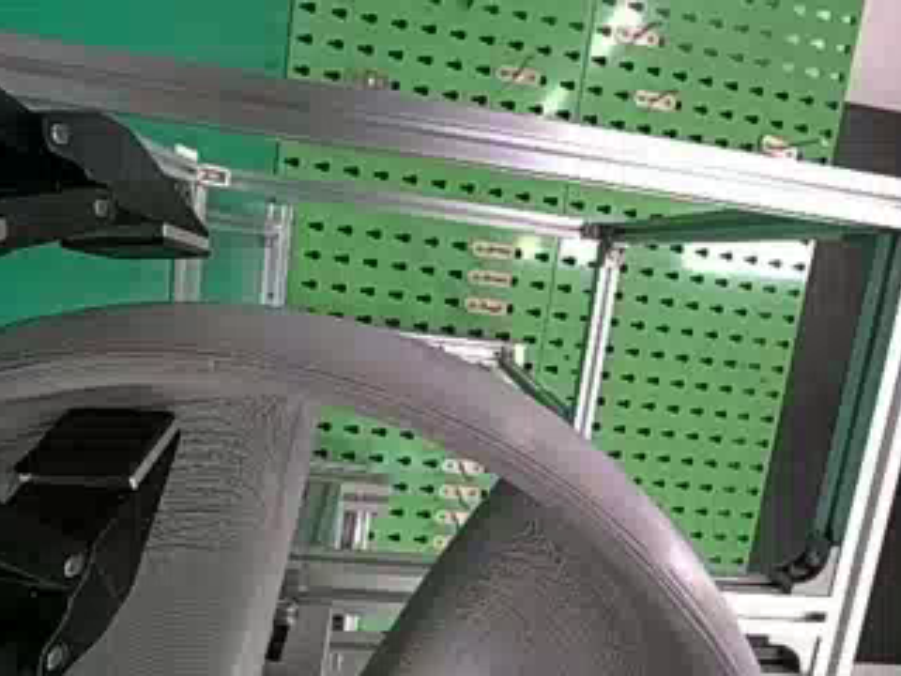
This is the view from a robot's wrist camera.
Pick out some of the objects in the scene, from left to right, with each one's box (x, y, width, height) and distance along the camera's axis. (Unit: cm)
1. aluminum profile frame: [172, 183, 36, 118]; 60.4 cm
2. aluminum profile frame: [228, 169, 358, 70]; 60.8 cm
3. aluminum profile frame: [259, 200, 37, 107]; 98.4 cm
4. green perforated board: [279, 0, 583, 572]; 114.6 cm
5. green perforated board: [315, 408, 178, 144]; 112.5 cm
6. aluminum profile frame: [400, 332, 127, 37]; 105.6 cm
7. aluminum profile frame: [572, 242, 53, 197]; 62.8 cm

